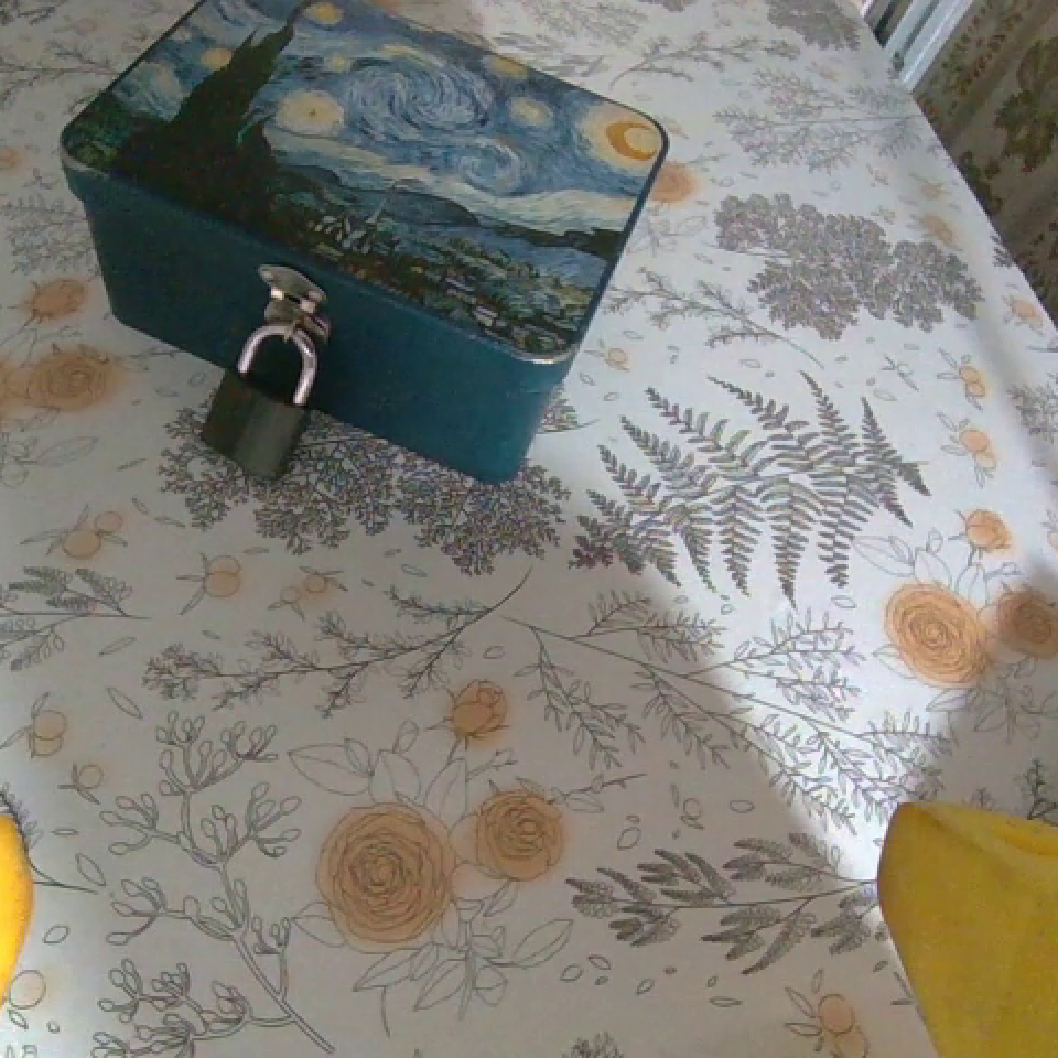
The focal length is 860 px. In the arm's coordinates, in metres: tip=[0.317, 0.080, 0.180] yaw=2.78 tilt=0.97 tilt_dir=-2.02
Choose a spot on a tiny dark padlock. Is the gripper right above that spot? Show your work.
Tiny dark padlock: at (254, 428)
Going straight down, the gripper lands at: (375, 962)
Gap right in the image ≈ -0.046 m
Gap up in the image ≈ 0.160 m
Image right, in the arm's axes = (cos(yaw), sin(yaw)) = (cos(2.78), sin(2.78)) = (-0.935, 0.354)
Image up, in the arm's axes = (-sin(yaw), cos(yaw)) = (-0.354, -0.935)
Move = gap right × image right + gap up × image up = -0.046 × (-0.935, 0.354) + 0.160 × (-0.354, -0.935) = (-0.014, -0.166) m
Goal = tip + move = (0.317, 0.080) + (-0.014, -0.166) = (0.303, -0.086) m
Distance to move = √((-0.014)² + (-0.166)²) = 0.167 m
Lined up (within 0.02 m)? 0.167 ≥ 0.02, so no
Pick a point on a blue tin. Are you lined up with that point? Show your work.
Blue tin: at (450, 188)
Going straight down, the gripper lands at: (375, 962)
Gap right in the image ≈ 0.014 m
Gap up in the image ≈ 0.219 m
Image right, in the arm's axes = (cos(yaw), sin(yaw)) = (cos(2.78), sin(2.78)) = (-0.935, 0.354)
Image up, in the arm's axes = (-sin(yaw), cos(yaw)) = (-0.354, -0.935)
Move = gap right × image right + gap up × image up = 0.014 × (-0.935, 0.354) + 0.219 × (-0.354, -0.935) = (-0.091, -0.200) m
Goal = tip + move = (0.317, 0.080) + (-0.091, -0.200) = (0.226, -0.120) m
Distance to move = √((-0.091)² + (-0.200)²) = 0.220 m
Lined up (within 0.02 m)? 0.220 ≥ 0.02, so no
